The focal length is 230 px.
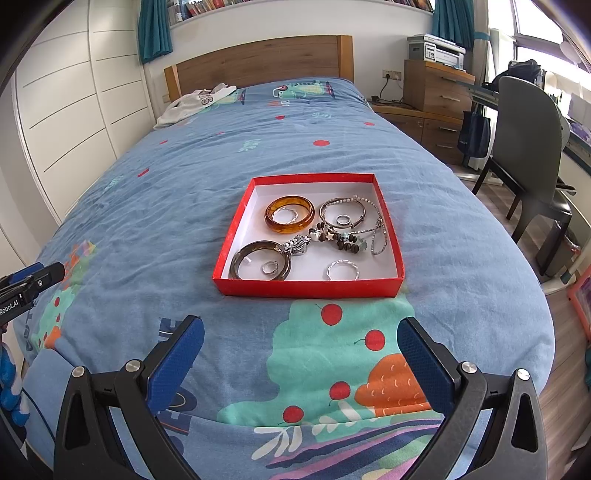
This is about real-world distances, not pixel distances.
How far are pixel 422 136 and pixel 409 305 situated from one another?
1.73 metres

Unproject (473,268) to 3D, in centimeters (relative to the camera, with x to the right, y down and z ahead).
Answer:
(22.6, 2.1, 23.5)

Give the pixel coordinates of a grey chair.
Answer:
(528,147)

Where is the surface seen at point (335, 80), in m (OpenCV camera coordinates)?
(0.233, -1.162, 1.209)

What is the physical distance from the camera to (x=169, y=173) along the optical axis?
511 mm

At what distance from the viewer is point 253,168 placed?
1.525ft

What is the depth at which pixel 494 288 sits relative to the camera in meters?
0.21

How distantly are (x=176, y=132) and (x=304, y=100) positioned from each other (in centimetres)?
72.8

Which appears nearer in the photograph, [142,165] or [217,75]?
[142,165]

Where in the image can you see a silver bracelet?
(341,212)

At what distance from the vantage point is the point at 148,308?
0.808ft

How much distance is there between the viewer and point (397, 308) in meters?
0.22

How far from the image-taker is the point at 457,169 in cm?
145.7

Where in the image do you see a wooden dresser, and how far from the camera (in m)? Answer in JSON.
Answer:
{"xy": [435, 96], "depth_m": 1.160}

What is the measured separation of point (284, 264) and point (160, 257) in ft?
0.66

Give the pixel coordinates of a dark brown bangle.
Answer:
[258,260]

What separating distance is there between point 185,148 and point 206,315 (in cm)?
66.4

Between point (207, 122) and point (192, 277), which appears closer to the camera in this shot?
point (192, 277)

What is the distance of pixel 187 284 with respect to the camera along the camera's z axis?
0.880 ft

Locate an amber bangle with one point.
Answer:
[290,214]

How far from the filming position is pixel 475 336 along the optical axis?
0.18m

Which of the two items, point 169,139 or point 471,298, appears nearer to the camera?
point 471,298

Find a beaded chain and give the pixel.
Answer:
(341, 238)
